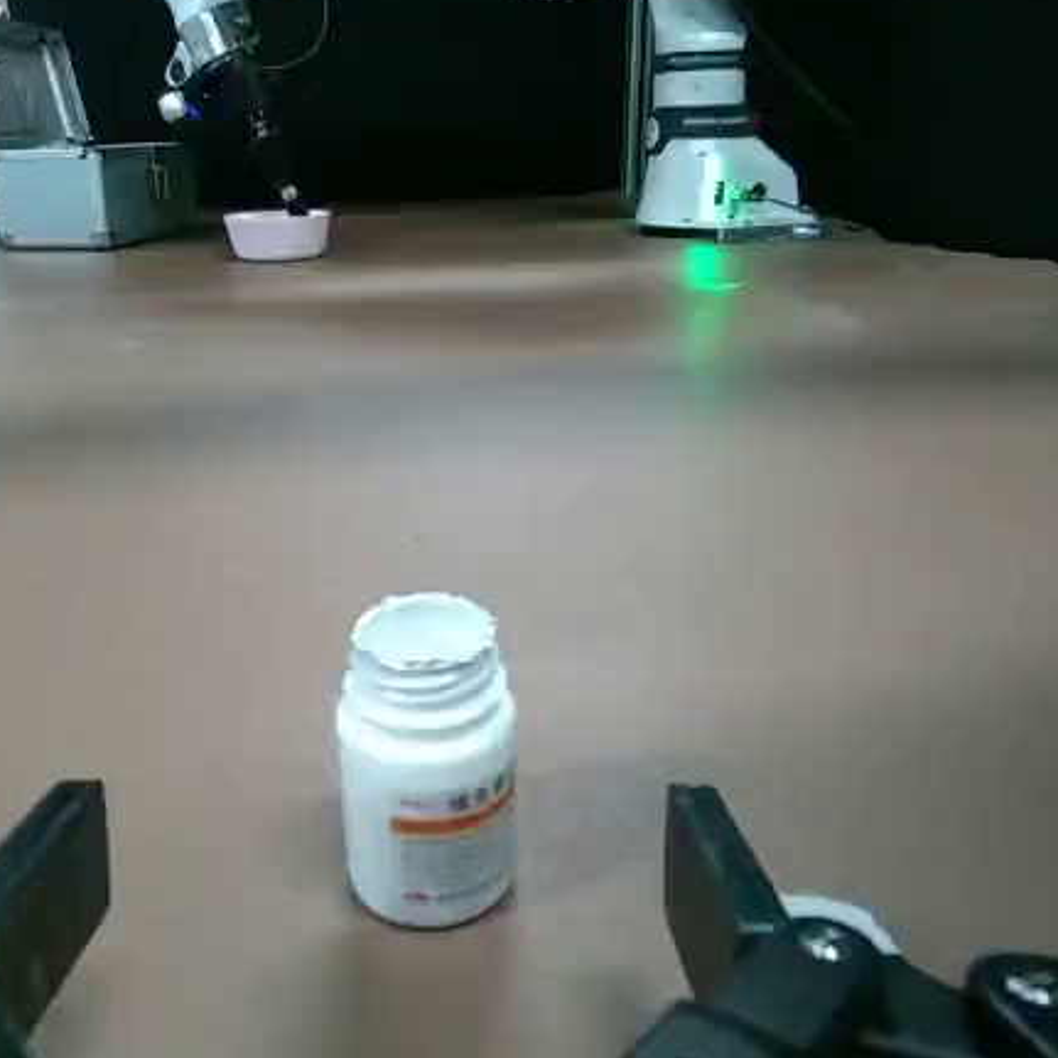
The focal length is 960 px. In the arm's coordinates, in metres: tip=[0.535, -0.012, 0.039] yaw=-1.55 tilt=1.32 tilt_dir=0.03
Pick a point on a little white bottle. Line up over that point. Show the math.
Little white bottle: pixel (430, 759)
Where the gripper would land: (407, 972)
Gap right in the image ≈ 0.006 m
Gap up in the image ≈ 0.010 m
Image right, in the arm's axes = (cos(yaw), sin(yaw)) = (cos(-1.55), sin(-1.55)) = (0.021, -1.000)
Image up, in the arm's axes = (-sin(yaw), cos(yaw)) = (1.000, 0.021)
Move = gap right × image right + gap up × image up = 0.006 × (0.021, -1.000) + 0.010 × (1.000, 0.021) = (0.010, -0.006) m
Target = tip + move = (0.535, -0.012) + (0.010, -0.006) = (0.545, -0.018) m
Distance to move = √(0.010² + (-0.006)²) = 0.012 m
Already lined up (within 0.02 m)? 0.012 < 0.02, so yes
